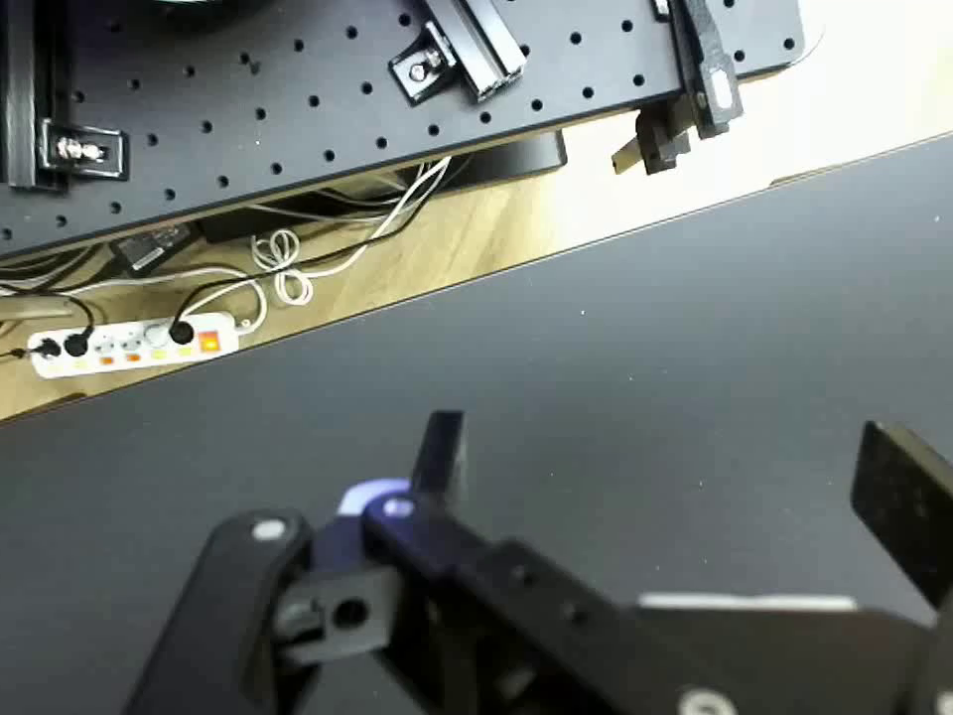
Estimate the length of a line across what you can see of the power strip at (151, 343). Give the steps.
Real span ~ 34.0 cm
Edge pixels: (30, 357), (240, 333)
Span in pixels = sqrt((240 - 30)**2 + (357 - 333)**2) = 211 px
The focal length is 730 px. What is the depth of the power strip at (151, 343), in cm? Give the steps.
Depth = focal length * real span / span in pixels = 730 * 34.0 / 211 = 117.6 cm
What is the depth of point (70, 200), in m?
0.41
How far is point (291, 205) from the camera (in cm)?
126.9
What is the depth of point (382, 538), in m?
0.11
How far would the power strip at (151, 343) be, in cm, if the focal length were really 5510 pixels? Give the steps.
Depth = focal length * real span / span in pixels = 5510 * 34.0 / 211 = 887.9 cm
